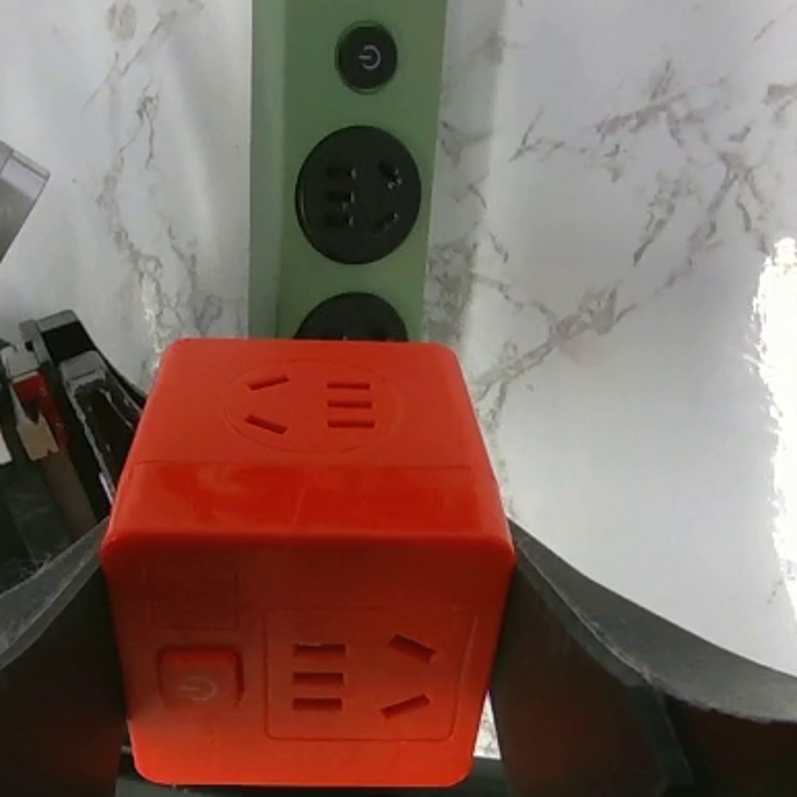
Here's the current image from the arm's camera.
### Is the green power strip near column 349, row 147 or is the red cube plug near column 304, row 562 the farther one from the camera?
green power strip

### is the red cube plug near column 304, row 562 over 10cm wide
No.

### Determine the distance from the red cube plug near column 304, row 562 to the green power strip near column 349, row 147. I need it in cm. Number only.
12.5

